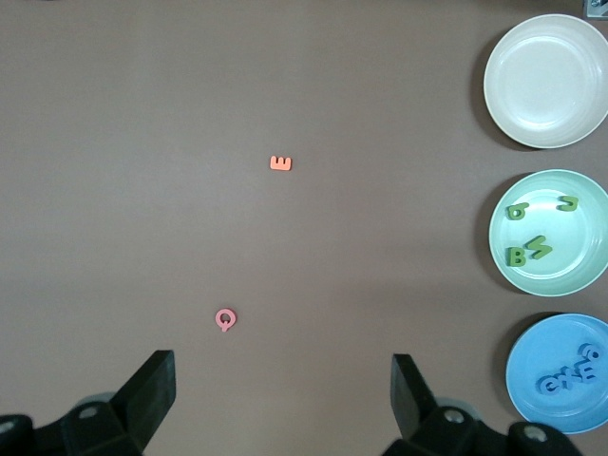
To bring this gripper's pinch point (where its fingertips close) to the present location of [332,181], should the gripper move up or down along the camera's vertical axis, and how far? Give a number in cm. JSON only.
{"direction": "up", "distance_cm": 14.3}

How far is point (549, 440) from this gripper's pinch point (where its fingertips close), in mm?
102

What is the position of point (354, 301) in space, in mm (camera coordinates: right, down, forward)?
(79, 114, 605)

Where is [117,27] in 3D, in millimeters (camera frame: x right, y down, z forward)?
(-303, -327, 582)

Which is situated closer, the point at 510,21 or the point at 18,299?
the point at 510,21

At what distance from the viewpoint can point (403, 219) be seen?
0.594 meters

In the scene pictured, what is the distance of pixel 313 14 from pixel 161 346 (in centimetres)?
59.3

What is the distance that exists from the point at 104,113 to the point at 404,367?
0.633 m

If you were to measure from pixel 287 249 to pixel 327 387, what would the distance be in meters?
0.242

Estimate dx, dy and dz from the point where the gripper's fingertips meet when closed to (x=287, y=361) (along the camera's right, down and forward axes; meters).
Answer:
(-0.023, 0.154, 0.451)

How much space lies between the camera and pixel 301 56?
579 mm

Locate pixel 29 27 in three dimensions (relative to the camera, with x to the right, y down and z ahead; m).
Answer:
(-0.443, -0.327, 0.586)

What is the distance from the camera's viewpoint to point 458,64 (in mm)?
574

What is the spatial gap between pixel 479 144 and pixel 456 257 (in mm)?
184

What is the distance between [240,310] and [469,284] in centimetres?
37.8

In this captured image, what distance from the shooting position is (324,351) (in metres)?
0.613

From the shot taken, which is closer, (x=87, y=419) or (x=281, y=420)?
(x=87, y=419)

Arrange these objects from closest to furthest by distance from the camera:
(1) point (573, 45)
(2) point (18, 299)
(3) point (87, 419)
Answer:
(3) point (87, 419) < (1) point (573, 45) < (2) point (18, 299)

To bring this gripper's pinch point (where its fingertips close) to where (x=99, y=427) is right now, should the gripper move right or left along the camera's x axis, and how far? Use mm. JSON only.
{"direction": "left", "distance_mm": 45}

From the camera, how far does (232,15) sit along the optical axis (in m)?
0.577

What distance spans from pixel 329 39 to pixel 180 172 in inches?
12.46

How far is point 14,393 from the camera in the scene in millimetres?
631

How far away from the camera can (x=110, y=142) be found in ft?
1.955

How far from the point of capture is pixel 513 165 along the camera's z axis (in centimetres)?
58.3

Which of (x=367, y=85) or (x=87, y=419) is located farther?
(x=367, y=85)

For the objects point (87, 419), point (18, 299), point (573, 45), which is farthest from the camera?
point (18, 299)

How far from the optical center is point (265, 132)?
58.9 cm
